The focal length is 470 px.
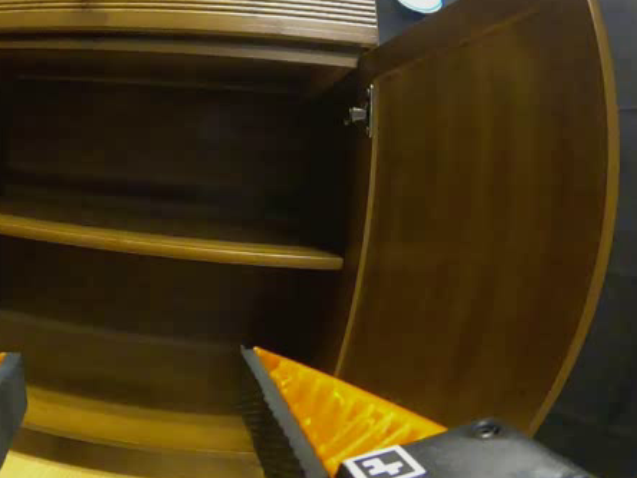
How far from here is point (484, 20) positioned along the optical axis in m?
0.274

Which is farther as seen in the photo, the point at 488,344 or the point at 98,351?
the point at 98,351

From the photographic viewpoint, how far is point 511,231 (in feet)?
0.892

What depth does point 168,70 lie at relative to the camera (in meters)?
0.534

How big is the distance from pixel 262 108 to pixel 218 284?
0.402 metres

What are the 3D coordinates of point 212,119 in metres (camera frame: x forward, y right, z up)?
(0.836, -0.199, 0.260)

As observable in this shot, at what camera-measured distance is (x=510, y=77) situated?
262mm

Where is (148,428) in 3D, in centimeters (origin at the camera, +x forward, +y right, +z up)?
(56.0, -20.0, -30.7)

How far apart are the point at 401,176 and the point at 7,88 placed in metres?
0.767

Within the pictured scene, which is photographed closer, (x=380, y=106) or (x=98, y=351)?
(x=380, y=106)

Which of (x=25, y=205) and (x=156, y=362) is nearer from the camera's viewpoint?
(x=25, y=205)

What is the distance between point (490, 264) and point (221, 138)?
2.214 ft

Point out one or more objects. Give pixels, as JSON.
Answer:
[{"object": "shoe cabinet", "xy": [128, 225]}]

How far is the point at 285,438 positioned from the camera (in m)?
0.110

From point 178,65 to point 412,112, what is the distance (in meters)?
0.304

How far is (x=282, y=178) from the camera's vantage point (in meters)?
0.891

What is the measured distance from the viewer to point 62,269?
0.816 meters

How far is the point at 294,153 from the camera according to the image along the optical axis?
2.922ft
